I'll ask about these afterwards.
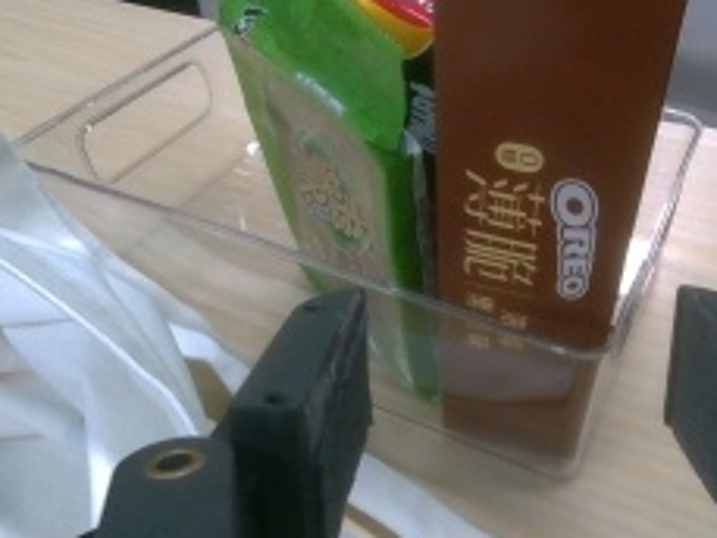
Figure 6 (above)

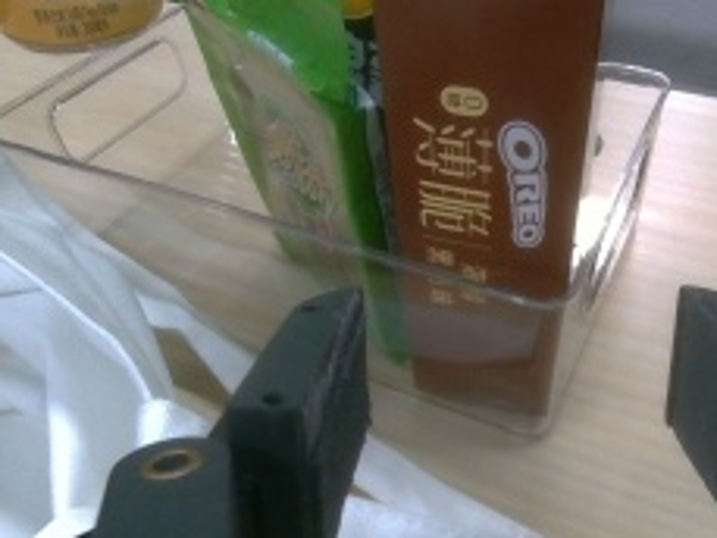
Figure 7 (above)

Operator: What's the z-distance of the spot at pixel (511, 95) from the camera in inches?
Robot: 6.3 inches
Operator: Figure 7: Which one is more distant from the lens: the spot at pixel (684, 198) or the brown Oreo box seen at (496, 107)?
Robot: The spot at pixel (684, 198)
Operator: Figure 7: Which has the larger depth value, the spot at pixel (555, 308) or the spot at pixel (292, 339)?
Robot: The spot at pixel (555, 308)
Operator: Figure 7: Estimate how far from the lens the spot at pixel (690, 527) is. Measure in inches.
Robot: 8.5 inches
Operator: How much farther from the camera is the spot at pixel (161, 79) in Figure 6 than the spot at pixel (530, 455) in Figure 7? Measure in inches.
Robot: 4.3 inches
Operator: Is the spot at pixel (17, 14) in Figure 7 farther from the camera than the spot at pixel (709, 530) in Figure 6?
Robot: Yes
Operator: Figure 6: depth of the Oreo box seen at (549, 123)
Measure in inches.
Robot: 6.1 inches
